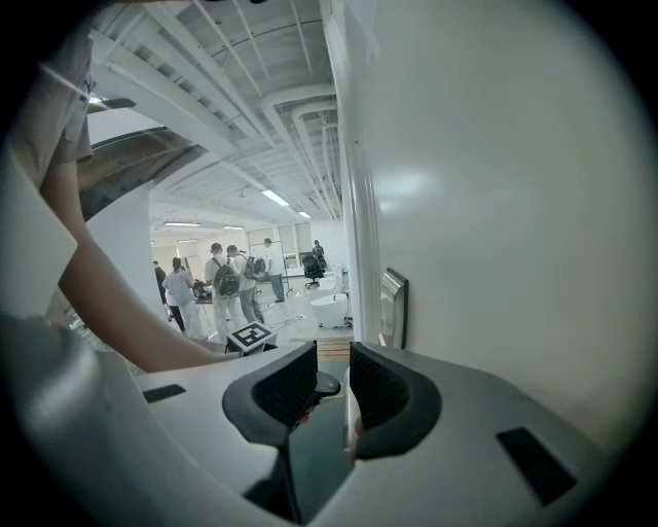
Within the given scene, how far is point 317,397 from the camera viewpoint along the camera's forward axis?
187 millimetres

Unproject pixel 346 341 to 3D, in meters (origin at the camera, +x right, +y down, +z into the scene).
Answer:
(0.208, 1.049, 2.068)

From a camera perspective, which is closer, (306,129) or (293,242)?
(306,129)

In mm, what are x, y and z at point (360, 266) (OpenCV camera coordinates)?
(62, -3, 339)

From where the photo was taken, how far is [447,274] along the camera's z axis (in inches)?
3.06

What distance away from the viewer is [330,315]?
2.642 meters

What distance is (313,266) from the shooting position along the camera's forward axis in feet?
15.106

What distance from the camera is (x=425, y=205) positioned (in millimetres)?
93

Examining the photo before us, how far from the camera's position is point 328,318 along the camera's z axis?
2.661 meters

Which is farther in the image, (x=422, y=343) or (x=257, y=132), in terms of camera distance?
(x=257, y=132)

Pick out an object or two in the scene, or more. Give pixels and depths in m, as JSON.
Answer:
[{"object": "lock plate", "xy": [393, 306], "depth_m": 0.161}]

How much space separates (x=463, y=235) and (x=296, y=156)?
1966 mm

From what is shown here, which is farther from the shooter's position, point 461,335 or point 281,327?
point 281,327

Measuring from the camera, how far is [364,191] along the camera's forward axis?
0.272m

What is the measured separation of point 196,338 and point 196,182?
2768 mm

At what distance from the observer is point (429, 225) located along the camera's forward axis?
0.093m

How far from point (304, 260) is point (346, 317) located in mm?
2325

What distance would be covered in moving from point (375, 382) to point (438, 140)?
14.0 cm
